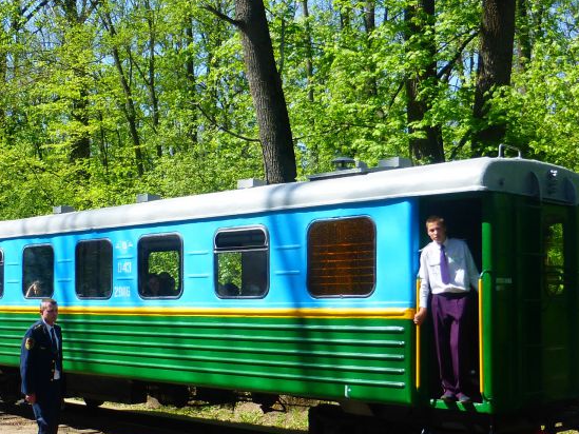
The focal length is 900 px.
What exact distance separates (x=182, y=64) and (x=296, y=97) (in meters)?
13.7

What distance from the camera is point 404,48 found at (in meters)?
14.9

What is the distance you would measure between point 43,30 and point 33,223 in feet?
55.0

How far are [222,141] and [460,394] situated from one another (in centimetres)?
1564

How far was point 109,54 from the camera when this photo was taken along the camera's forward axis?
28487mm

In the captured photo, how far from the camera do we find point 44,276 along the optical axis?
43.0 ft

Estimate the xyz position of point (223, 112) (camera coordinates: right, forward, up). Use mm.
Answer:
(-2147, 28853, 3350)

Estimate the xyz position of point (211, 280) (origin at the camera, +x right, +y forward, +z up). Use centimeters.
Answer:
(-92, 1043, -75)

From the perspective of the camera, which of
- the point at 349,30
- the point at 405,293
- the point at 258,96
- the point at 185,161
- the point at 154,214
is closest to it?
the point at 405,293

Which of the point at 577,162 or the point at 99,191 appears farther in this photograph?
the point at 99,191

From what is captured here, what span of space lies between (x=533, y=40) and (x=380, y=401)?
32.2 feet

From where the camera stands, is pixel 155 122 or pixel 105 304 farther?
pixel 155 122

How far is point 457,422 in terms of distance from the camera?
8268mm

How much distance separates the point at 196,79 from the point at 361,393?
71.3 feet

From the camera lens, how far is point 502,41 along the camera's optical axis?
13.4m

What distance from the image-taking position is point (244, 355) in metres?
9.99

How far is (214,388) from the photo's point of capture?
10.8 m

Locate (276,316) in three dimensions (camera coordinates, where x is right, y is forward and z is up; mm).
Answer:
(-140, 9637, -1078)

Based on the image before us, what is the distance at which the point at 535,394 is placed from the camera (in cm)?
847

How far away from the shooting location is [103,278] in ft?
39.3

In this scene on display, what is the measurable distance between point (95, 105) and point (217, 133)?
3.86 m

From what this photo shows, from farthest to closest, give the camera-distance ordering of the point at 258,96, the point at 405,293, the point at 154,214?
the point at 258,96 → the point at 154,214 → the point at 405,293
